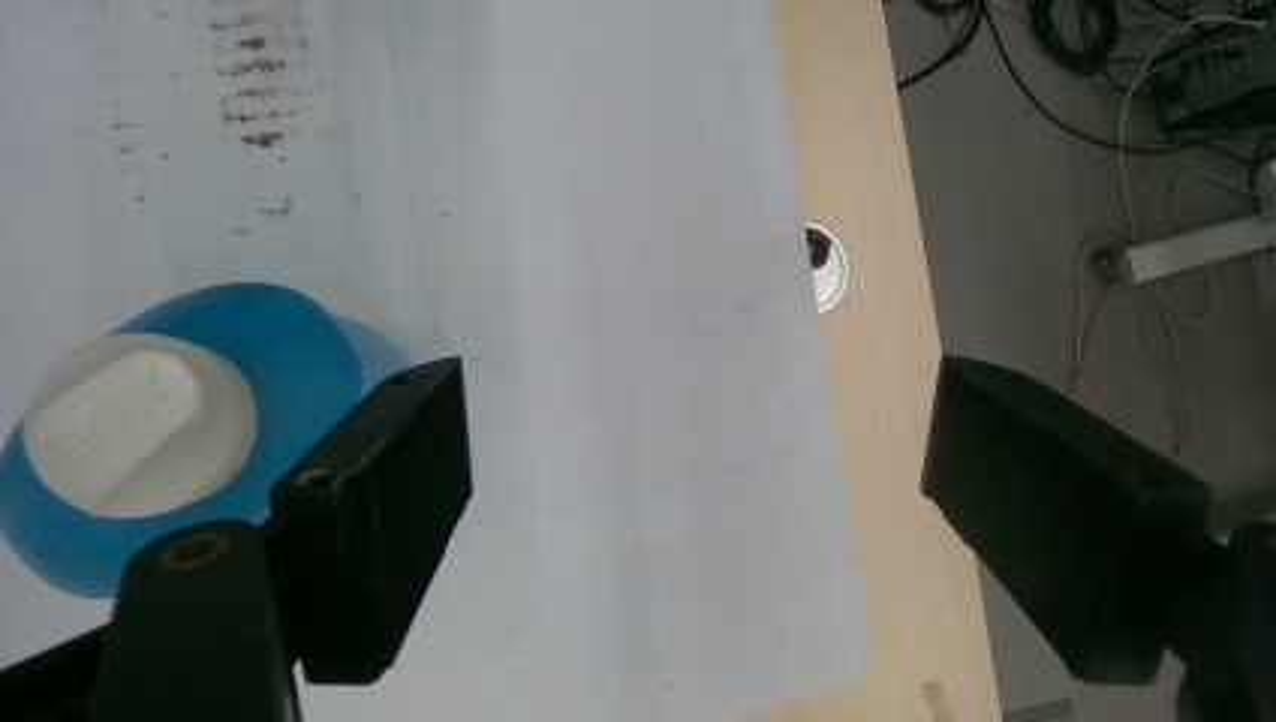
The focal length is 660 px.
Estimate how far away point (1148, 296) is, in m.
1.300
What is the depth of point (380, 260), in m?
0.304
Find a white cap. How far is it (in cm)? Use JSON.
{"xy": [139, 422], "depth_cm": 10.6}
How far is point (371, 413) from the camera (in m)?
0.082
